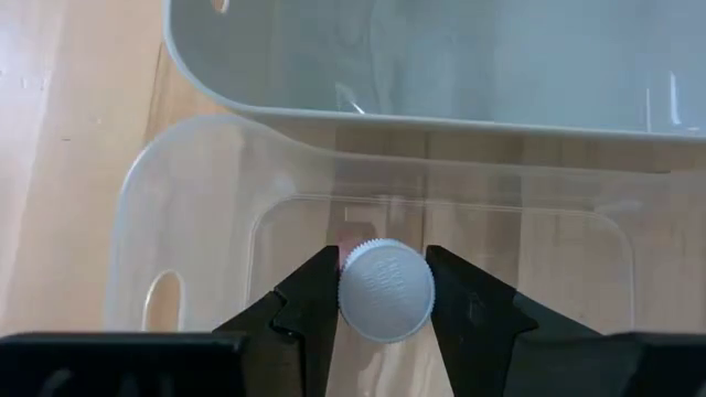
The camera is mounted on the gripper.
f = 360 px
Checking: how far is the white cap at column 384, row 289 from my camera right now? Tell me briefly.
About 87 millimetres from the camera.

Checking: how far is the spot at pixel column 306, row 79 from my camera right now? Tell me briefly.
About 164 millimetres from the camera.

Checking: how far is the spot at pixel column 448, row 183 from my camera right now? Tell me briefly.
About 162 millimetres from the camera.

